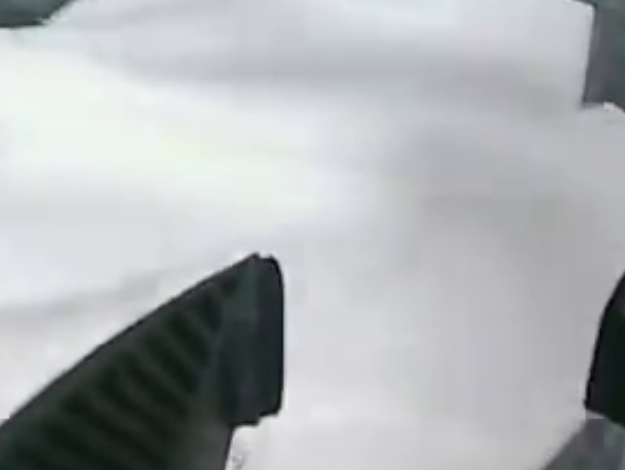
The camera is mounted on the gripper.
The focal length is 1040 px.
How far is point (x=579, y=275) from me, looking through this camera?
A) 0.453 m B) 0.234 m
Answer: B
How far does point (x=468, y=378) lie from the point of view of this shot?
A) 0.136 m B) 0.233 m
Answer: B
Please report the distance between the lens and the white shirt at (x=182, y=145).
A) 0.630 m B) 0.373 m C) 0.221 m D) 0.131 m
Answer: C
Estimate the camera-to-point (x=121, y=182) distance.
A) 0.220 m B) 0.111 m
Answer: A
